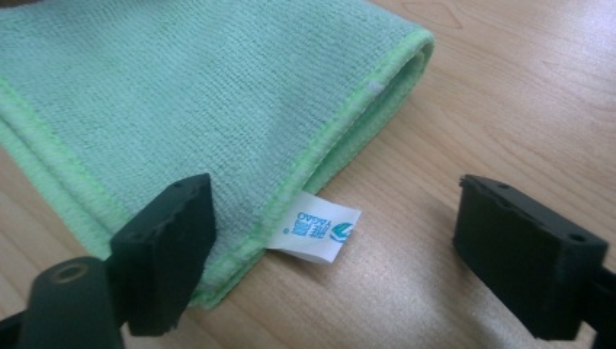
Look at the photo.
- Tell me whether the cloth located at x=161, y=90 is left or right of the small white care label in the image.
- Left.
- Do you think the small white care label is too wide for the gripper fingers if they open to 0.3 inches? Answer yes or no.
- Yes.
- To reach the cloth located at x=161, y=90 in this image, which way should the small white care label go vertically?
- Up.
